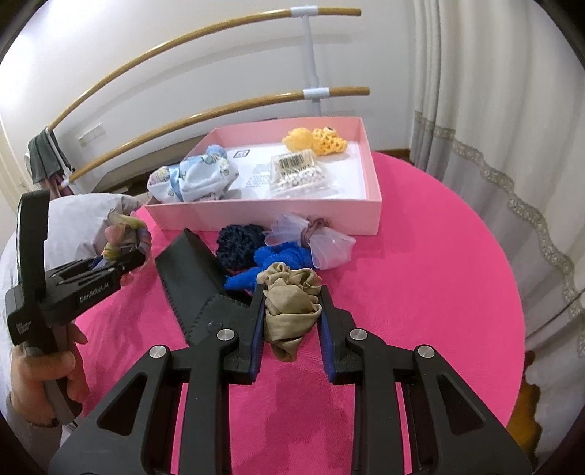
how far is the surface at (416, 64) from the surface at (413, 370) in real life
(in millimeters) About 1538 millimeters, straight-line.
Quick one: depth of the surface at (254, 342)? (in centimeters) 7.7 centimeters, roughly.
